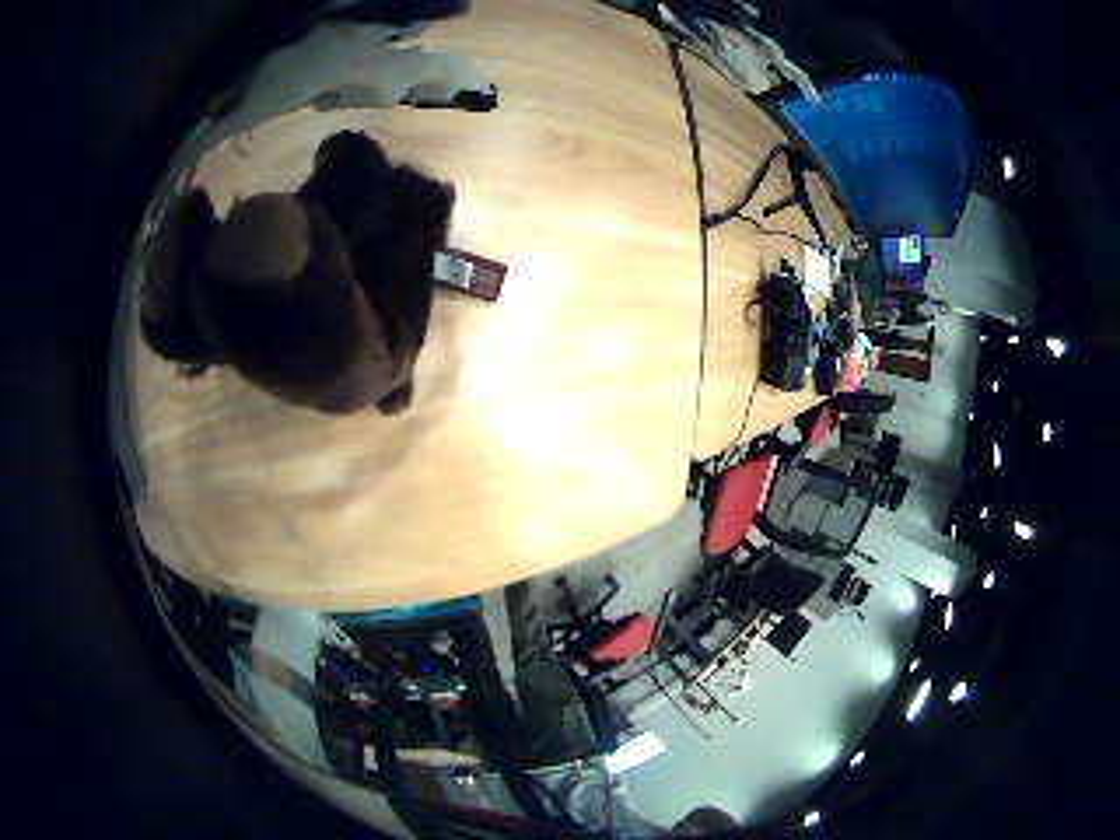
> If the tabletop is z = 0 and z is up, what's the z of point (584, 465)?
0 mm
